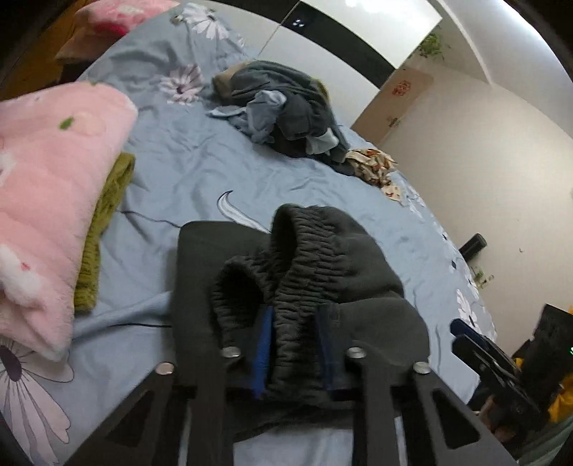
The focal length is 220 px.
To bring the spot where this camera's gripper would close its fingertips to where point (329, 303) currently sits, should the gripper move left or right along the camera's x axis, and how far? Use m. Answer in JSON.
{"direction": "right", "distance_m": 0.022}

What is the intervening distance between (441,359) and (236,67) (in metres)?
0.865

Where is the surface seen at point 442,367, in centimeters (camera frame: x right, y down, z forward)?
(29.5, 22.9, 30.1)

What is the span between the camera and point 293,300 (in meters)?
0.113

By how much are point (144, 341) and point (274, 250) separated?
0.413ft

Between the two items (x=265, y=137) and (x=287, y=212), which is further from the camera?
(x=265, y=137)

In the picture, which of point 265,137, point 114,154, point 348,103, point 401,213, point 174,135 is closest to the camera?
point 114,154

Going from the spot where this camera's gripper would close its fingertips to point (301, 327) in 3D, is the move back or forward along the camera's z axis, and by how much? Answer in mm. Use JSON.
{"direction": "back", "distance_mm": 24}

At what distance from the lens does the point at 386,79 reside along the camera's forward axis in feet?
4.405

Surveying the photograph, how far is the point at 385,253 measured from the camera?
0.433 metres

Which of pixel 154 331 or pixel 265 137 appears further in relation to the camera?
pixel 265 137

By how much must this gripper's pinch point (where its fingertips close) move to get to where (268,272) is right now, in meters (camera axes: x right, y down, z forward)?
(-0.012, -0.020, 0.001)

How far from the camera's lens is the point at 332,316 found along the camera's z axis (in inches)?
3.91

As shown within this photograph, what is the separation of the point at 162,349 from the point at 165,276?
0.226 feet

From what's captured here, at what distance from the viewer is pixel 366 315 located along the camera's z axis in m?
0.120

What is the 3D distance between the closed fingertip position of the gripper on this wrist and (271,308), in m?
0.025

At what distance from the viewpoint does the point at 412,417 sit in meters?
0.047

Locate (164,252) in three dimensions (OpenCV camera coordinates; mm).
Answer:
(-124, 4, 194)

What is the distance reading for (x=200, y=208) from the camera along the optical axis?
0.258 m

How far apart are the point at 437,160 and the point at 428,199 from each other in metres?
0.479

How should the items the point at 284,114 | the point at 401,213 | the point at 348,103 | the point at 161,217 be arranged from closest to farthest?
the point at 161,217, the point at 284,114, the point at 401,213, the point at 348,103

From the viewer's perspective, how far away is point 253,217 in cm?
30.0

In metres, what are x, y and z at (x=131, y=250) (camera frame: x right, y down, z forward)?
(-0.152, 0.002, 0.173)

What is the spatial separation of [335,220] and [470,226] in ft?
6.919

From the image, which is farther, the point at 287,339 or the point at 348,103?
the point at 348,103

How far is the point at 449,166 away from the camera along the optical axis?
1.743 m

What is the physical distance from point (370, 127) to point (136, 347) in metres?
3.451
